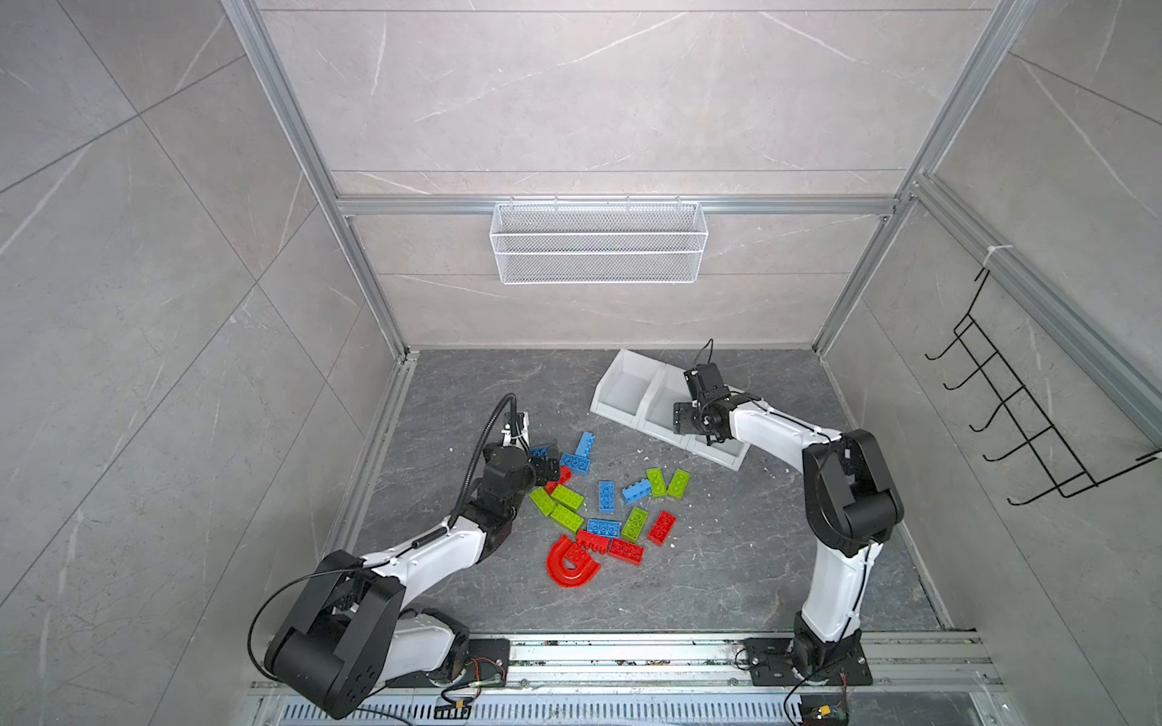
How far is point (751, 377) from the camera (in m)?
1.171
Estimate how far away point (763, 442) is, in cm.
65.9
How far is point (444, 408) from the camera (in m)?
1.103
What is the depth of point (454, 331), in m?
1.236
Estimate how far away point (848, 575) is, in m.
0.565
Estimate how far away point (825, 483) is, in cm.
51.9
